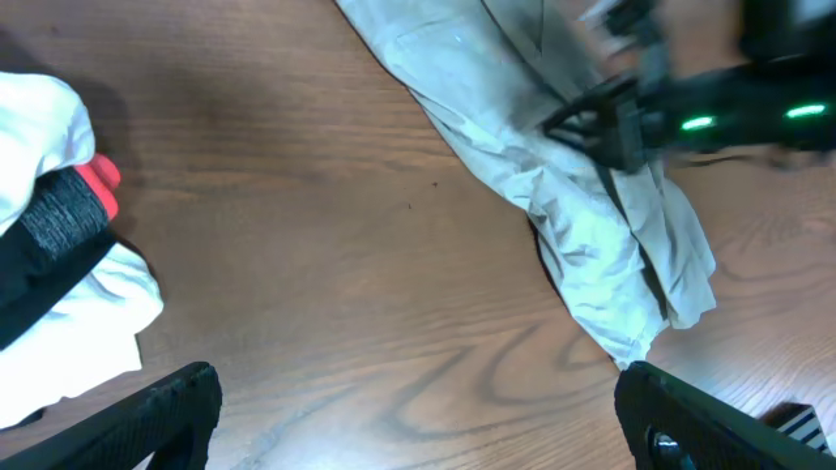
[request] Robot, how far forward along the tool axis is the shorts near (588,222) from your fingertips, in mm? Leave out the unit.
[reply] 343
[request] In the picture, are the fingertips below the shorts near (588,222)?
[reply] yes
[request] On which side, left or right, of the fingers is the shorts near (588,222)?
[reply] right
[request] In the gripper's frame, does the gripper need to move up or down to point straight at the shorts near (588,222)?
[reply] down
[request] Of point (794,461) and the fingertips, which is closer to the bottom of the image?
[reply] point (794,461)
